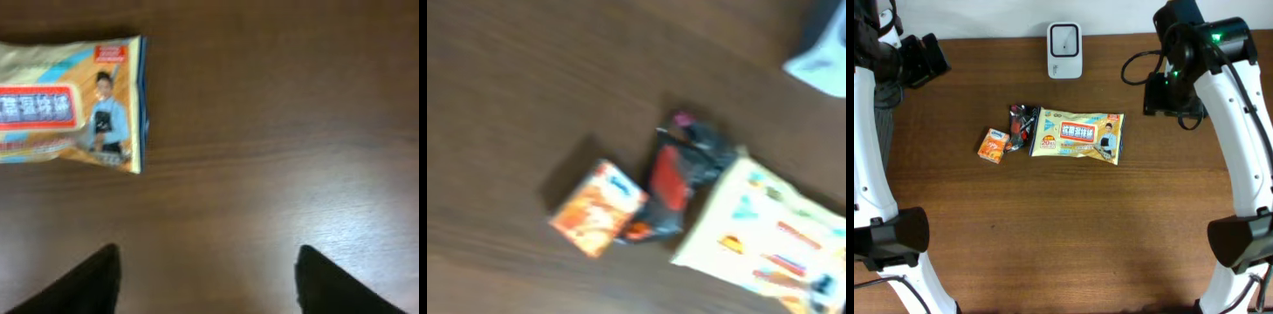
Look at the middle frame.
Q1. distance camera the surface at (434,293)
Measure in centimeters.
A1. 35.7cm

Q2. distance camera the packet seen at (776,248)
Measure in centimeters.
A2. 42.5cm

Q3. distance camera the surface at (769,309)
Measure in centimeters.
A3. 47.2cm

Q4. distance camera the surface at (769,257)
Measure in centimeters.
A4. 42.4cm

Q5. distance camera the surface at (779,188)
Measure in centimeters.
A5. 42.4cm

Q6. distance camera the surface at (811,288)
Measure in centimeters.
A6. 44.9cm

